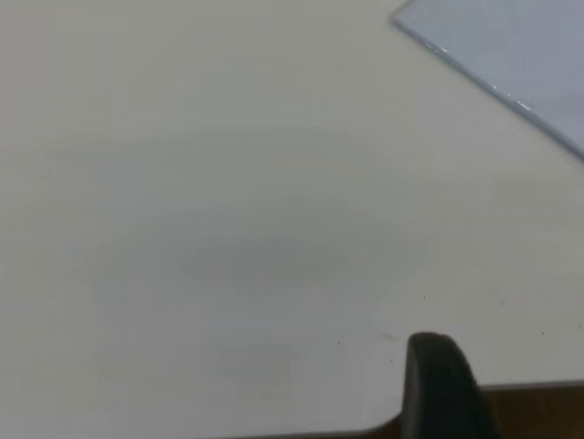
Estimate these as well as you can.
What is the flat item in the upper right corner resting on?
It is resting on a pale, off-white surface.
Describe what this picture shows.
A mostly empty off-white surface with a few small specks, part of a flat pale grey-blue item with a shiny edge at the upper right, a dark gripper finger at the bottom, and a brown area along the lower edge.
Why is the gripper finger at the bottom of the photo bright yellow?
It isn't yellow; the gripper finger is dark, close to black.
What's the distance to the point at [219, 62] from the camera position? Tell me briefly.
Roughly 57.7 centimeters.
